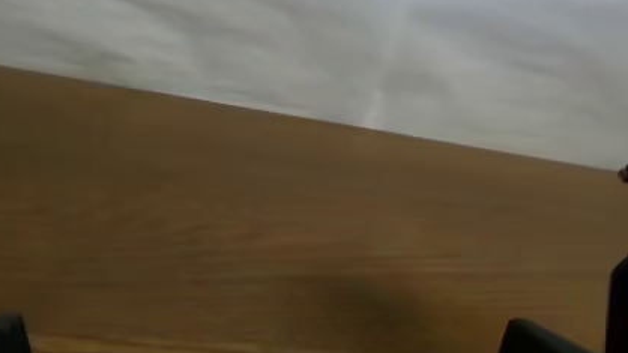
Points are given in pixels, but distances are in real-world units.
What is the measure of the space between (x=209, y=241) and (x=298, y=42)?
0.320 m

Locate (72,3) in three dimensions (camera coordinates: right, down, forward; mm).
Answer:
(-278, -200, 528)

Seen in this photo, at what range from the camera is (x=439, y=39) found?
0.648m

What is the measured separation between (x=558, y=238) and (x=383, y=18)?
32.5 centimetres

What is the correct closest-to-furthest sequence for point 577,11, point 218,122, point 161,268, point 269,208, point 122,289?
point 122,289 < point 161,268 < point 269,208 < point 218,122 < point 577,11

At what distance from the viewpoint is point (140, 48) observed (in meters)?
0.574

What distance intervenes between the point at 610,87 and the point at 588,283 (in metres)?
0.364

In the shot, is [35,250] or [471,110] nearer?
[35,250]

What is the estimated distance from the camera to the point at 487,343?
387 mm

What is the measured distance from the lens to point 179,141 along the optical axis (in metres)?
0.512

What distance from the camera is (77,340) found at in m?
0.277

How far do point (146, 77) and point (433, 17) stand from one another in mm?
370

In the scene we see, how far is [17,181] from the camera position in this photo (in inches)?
14.91

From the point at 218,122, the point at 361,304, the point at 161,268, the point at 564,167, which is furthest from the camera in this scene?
the point at 564,167

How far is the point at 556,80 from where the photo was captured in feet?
2.349

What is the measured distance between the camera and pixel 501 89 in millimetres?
708

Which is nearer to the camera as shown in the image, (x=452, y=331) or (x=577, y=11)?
(x=452, y=331)

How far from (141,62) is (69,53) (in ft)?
0.282

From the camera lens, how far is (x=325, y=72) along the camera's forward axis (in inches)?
25.28

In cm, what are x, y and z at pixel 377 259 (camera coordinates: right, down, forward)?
(5.4, 7.2, 43.8)

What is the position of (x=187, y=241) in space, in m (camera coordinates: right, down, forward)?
(-0.102, 0.052, 0.381)

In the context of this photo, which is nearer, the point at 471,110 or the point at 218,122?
the point at 218,122

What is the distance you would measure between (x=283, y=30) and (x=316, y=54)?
5.4cm
